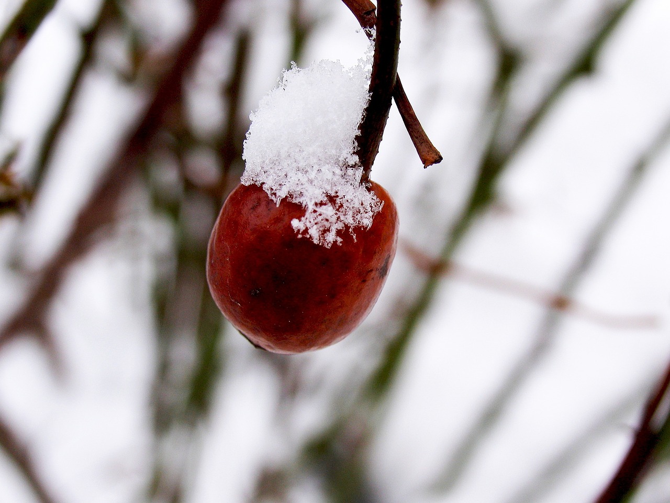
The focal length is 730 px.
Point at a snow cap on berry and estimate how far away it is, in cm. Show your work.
Pixel: (313, 148)
Edges: (310, 66), (320, 243)
Span in the image = sqrt((320 - 310)^2 + (243 - 66)^2) = 177 px
True span ≈ 1.5 cm
Depth = focal length * true span / span in the image = 730 * 1.5 / 177 = 6.2 cm
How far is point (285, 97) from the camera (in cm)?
6.6
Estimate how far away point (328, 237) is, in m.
0.06
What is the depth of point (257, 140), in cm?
6.3
